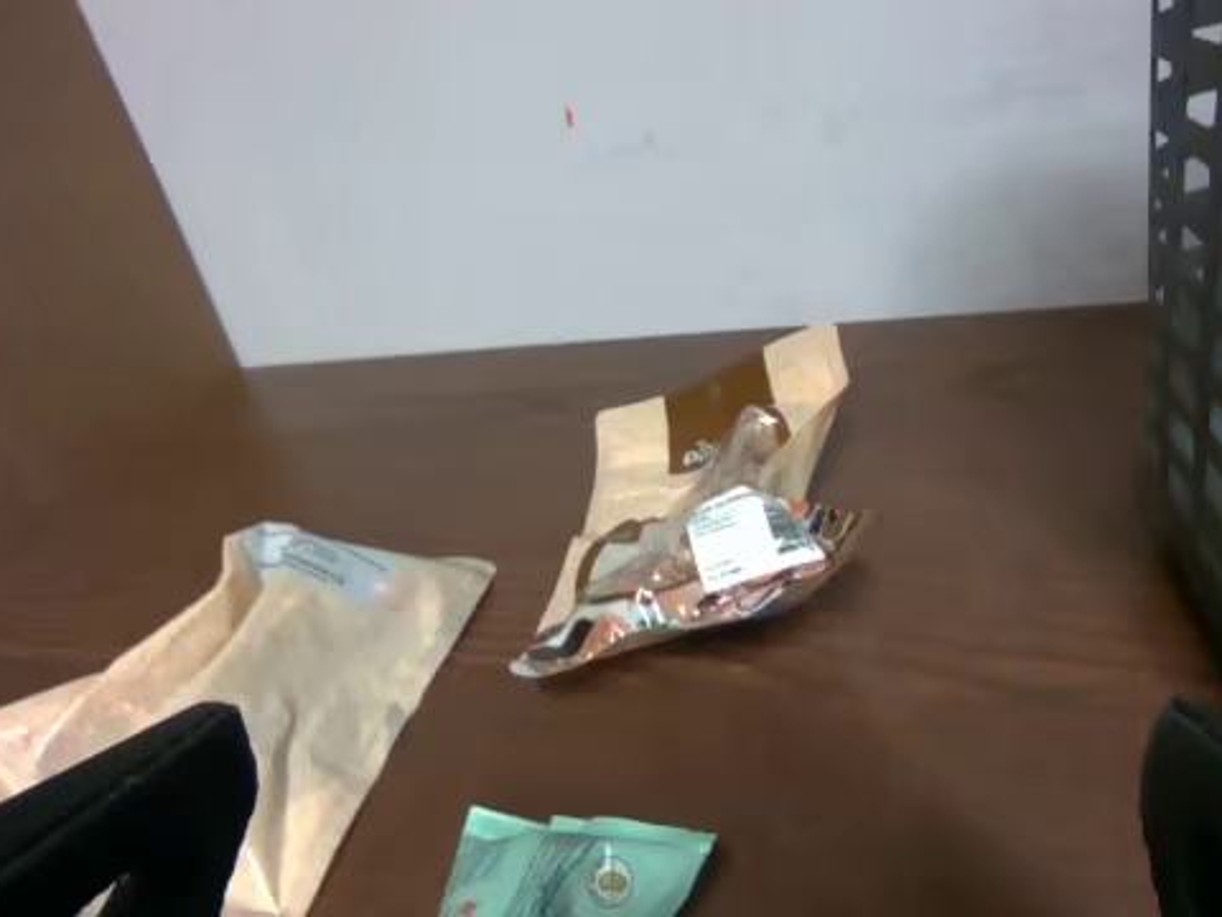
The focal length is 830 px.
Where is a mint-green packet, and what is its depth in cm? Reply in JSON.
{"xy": [568, 867], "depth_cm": 23.2}
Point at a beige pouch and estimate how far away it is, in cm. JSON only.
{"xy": [314, 640], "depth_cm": 34.8}
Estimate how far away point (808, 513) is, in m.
0.36
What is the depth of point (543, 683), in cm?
35.0
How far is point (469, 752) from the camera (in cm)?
32.4
